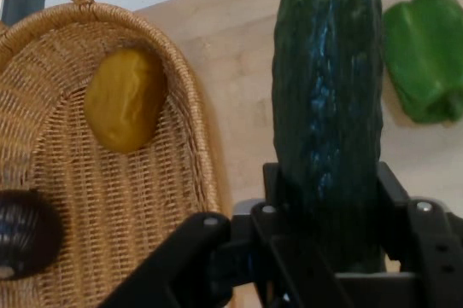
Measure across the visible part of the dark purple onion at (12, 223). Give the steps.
Real size ≈ 7.3 cm
Edge pixels: (12, 190), (12, 279)
Size in pixels = 279 - 190 = 89 px
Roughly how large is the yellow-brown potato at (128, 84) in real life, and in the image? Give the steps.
Real size ≈ 8.9 cm
Edge pixels: (108, 148), (140, 49)
Size in pixels = √((140 - 108)² + (148 - 49)²) = 104 px
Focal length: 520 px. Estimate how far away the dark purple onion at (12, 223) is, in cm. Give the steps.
Distance from the camera = focal length · real size / size in pixels = 520 · 7.3 / 89 = 42.7 cm
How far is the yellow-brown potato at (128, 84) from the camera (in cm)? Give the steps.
Distance from the camera = focal length · real size / size in pixels = 520 · 8.9 / 104 = 44.5 cm
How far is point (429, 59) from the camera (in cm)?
34.0
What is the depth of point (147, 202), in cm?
45.7
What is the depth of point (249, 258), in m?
0.133
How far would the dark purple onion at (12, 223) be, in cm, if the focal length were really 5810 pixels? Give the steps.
Distance from the camera = focal length · real size / size in pixels = 5810 · 7.3 / 89 = 476.6 cm
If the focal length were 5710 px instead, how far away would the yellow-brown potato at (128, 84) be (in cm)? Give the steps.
Distance from the camera = focal length · real size / size in pixels = 5710 · 8.9 / 104 = 488.6 cm
